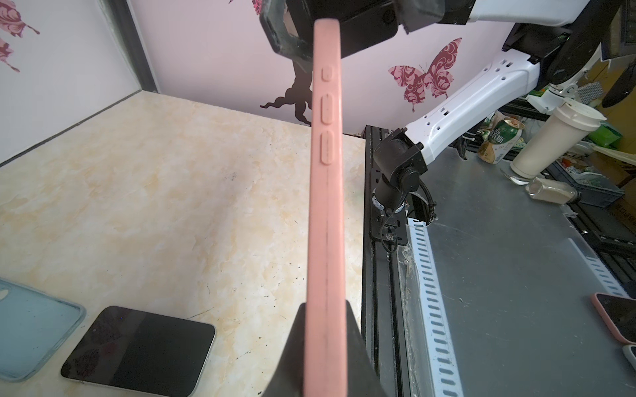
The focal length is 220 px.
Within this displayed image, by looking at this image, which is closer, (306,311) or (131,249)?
(306,311)

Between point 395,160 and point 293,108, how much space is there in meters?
0.458

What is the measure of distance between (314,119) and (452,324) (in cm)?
39.0

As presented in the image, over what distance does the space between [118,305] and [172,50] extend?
674 mm

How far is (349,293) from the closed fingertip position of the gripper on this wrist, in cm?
27.8

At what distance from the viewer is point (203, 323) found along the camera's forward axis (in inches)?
11.43

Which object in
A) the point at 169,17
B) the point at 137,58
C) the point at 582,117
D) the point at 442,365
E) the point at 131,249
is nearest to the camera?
the point at 442,365

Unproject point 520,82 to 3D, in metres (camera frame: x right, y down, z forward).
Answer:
(0.287, -0.144, 0.321)

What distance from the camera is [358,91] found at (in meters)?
0.662

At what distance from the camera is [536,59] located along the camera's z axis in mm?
312

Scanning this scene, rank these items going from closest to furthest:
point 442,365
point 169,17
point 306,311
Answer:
point 306,311
point 442,365
point 169,17

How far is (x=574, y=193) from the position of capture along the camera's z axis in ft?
1.799

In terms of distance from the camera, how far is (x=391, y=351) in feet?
0.994

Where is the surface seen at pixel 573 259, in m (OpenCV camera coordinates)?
(0.512, 0.136, 0.452)

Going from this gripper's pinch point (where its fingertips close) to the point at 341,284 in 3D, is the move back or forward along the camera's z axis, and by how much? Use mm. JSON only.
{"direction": "back", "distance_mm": 35}

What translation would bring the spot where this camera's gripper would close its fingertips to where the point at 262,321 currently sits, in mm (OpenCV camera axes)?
(-81, 120, 213)

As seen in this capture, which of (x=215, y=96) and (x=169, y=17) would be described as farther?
(x=215, y=96)

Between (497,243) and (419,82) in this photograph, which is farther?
(419,82)

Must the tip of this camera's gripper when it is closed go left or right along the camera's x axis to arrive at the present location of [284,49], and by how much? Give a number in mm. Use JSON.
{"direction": "left", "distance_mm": 17}

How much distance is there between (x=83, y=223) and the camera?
1.204 feet

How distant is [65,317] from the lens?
281 millimetres

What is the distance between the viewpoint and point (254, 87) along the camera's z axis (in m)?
0.699

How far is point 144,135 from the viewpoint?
542mm

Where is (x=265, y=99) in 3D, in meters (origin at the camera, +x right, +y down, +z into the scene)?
(-0.183, -0.270, 0.719)

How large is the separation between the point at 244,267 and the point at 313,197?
0.330 meters

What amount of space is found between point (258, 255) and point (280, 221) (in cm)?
7.3

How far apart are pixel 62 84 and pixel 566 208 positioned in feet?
4.169
